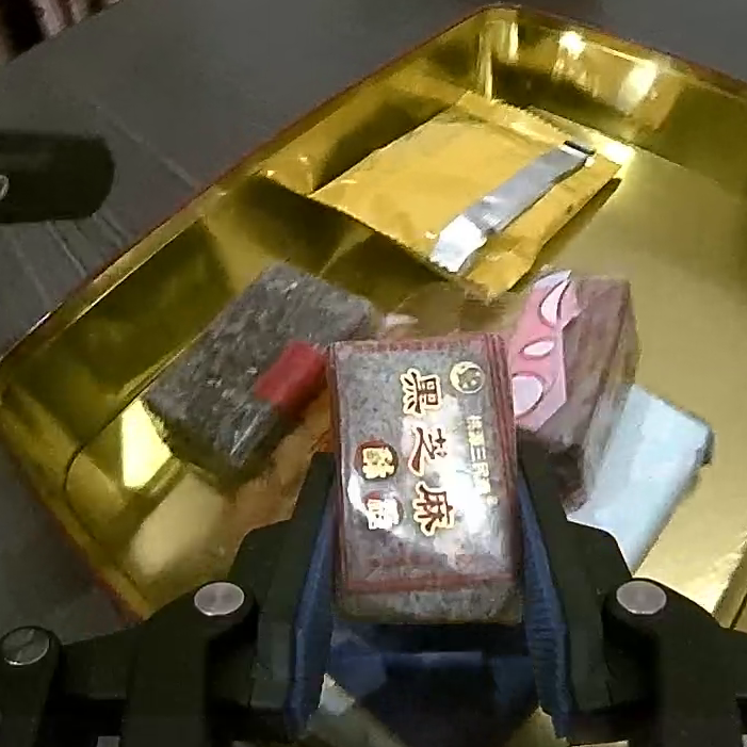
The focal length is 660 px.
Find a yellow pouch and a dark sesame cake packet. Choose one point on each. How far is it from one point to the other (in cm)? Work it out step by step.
Yellow pouch: pixel (474, 201), depth ≈ 20.9 cm
Dark sesame cake packet: pixel (426, 473), depth ≈ 10.4 cm
Gap across the image ≈ 6.2 cm
Depth gap = 20.9 - 10.4 = 10.5 cm
Straight-line distance = √(gap across the image² + depth gap²) = √(6.2² + 10.5²) = 12.2 cm
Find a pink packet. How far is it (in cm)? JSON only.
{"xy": [575, 361], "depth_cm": 13.5}
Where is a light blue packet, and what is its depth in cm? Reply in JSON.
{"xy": [655, 463], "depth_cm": 15.0}
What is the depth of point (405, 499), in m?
0.102
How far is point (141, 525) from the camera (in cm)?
16.0
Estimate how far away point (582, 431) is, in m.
0.126
